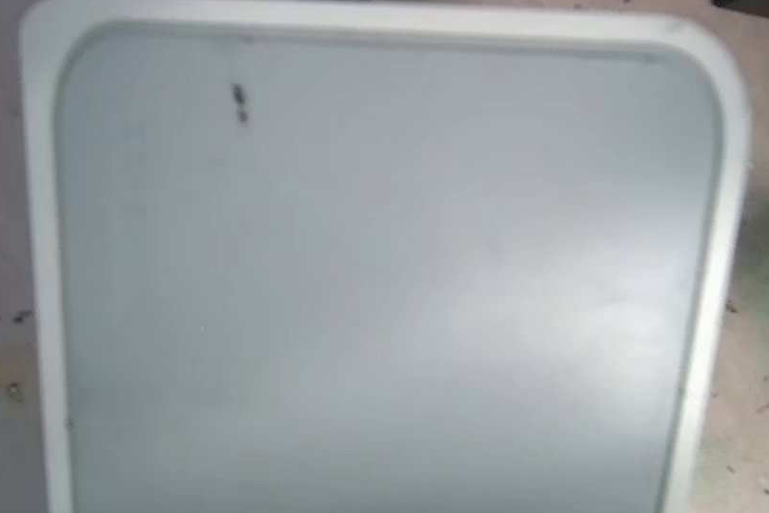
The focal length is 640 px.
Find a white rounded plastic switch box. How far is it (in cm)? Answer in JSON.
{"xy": [382, 227], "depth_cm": 6.4}
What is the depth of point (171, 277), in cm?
6.5
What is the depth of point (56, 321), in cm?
6.6
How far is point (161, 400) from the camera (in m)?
0.067
